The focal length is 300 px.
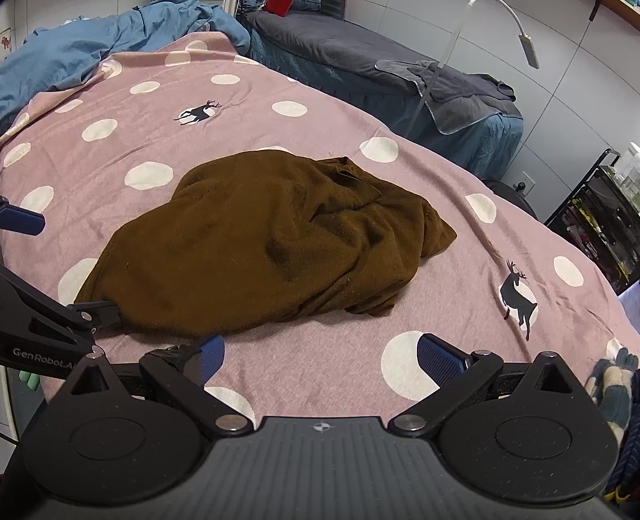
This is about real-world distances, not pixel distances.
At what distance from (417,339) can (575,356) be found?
0.221 meters

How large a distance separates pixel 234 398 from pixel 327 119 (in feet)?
1.605

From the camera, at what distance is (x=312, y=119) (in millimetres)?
512

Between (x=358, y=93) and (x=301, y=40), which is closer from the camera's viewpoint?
(x=358, y=93)

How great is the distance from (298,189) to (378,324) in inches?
6.50

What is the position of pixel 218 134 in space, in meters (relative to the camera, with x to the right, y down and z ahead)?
(-0.160, -0.198, 0.432)

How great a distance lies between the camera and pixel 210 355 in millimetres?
111

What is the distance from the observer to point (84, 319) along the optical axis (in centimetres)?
11.9

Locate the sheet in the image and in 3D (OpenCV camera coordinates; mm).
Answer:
(321, 381), at (1, 97, 231)

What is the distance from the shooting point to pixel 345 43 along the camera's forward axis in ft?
3.231

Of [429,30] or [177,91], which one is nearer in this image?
[177,91]

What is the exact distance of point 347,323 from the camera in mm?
269

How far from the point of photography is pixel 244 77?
22.77 inches

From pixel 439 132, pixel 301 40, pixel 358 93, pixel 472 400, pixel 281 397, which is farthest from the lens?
pixel 301 40

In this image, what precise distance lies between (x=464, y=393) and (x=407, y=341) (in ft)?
0.692

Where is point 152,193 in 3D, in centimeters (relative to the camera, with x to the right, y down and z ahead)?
(-20.7, -8.2, 32.8)

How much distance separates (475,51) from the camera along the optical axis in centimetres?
105.6

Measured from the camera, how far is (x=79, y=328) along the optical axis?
112 millimetres
